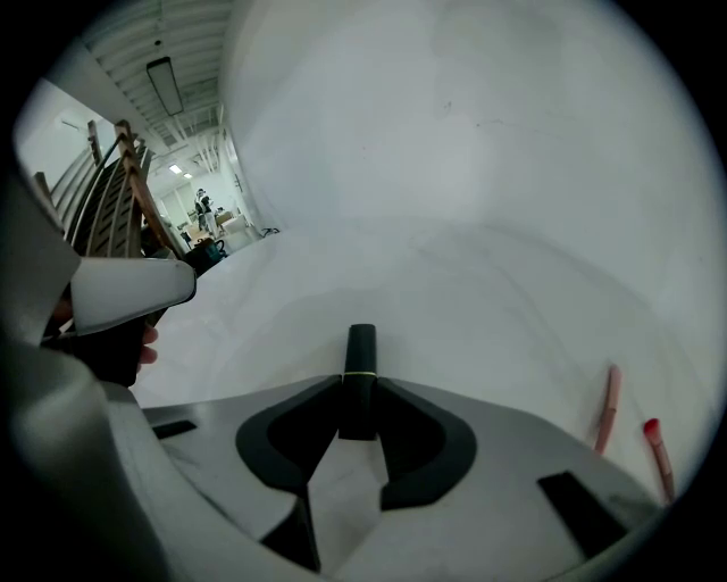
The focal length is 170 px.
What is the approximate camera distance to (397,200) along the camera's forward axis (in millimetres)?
394

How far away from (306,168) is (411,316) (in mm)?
749

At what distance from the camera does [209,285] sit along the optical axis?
23.8 centimetres

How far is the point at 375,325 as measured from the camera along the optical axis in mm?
140

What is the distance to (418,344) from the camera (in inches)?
4.78

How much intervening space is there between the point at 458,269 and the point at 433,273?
0.03m

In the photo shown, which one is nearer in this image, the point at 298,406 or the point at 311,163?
the point at 298,406

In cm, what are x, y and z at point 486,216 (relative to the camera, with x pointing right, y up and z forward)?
(22.9, 13.7, 26.2)

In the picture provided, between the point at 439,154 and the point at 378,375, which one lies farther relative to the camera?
the point at 439,154

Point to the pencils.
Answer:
[609, 406]

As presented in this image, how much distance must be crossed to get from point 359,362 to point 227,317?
0.565 feet

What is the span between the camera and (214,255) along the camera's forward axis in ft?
5.31

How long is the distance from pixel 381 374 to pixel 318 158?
2.260 feet

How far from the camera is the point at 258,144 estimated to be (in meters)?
0.80

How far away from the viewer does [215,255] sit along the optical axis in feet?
5.36

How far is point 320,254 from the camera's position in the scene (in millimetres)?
246

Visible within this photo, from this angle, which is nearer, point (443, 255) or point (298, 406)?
point (298, 406)

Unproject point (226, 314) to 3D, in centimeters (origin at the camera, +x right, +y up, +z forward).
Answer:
(-16.8, -2.9, 17.6)

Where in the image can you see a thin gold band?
(360, 373)
